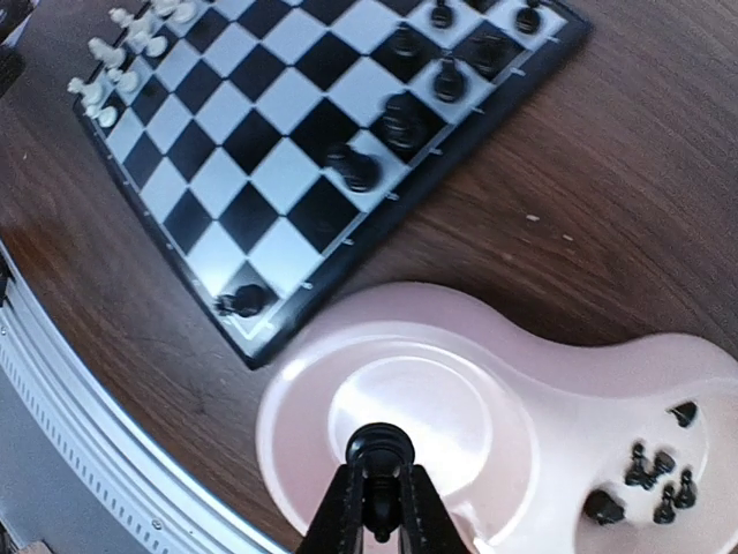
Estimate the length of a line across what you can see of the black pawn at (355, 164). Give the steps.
Physical size ~ 1.6 cm
Edge pixels: (343, 177), (365, 154)
Size in the image = sqrt((365 - 343)**2 + (177 - 154)**2) = 32 px
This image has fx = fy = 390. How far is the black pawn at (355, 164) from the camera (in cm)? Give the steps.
Distance = focal length * physical size / size in the image = 390 * 1.6 / 32 = 19.5 cm
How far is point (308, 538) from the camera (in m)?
0.061
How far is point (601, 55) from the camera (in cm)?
18.0
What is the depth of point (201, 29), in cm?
21.6
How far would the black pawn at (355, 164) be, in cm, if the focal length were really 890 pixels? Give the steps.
Distance = focal length * physical size / size in the image = 890 * 1.6 / 32 = 44.5 cm
